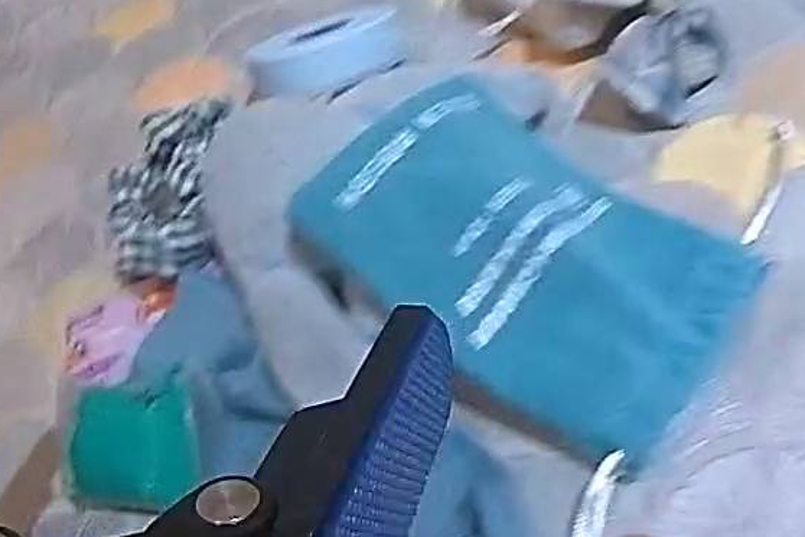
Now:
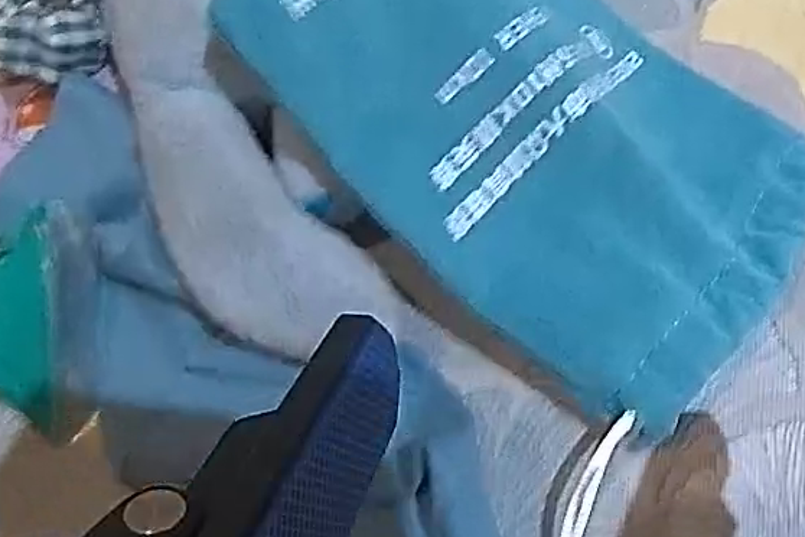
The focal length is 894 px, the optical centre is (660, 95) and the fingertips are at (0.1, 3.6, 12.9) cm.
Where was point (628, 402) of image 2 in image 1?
[616, 444]
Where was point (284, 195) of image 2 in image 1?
[357, 333]
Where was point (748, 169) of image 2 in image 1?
[688, 271]
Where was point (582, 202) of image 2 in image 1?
[564, 311]
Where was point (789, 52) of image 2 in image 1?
[724, 179]
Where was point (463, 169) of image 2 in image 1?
[480, 299]
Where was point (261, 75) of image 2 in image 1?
[330, 252]
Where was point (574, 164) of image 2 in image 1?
[556, 285]
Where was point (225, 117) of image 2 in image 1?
[308, 285]
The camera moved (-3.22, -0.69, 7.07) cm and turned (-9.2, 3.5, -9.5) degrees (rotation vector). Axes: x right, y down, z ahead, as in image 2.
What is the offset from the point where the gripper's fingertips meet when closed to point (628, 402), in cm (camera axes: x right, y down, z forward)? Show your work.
In image 1: (616, 444)
Lens distortion: too large to triangulate
Estimated depth ≈ 16.1 cm
Right of the camera ≈ -0.6 cm
Down from the camera ≈ 5.8 cm
From the fingertips = (right, down, depth) - fingertips = (-0.6, 5.8, 16.1) - (0.1, 3.6, 12.9) = (-0.7, 2.2, 3.2) cm
Would closing now pinch that exact spot? no
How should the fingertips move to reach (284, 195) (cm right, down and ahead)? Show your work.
In image 1: (357, 333)
Lens distortion: too large to triangulate
Estimated depth ≈ 16.7 cm
Right of the camera ≈ -7.5 cm
Down from the camera ≈ 2.0 cm
From the fingertips = (right, down, depth) - fingertips = (-7.5, 2.0, 16.7) - (0.1, 3.6, 12.9) = (-7.6, -1.6, 3.8) cm
Would closing now pinch that exact spot? no
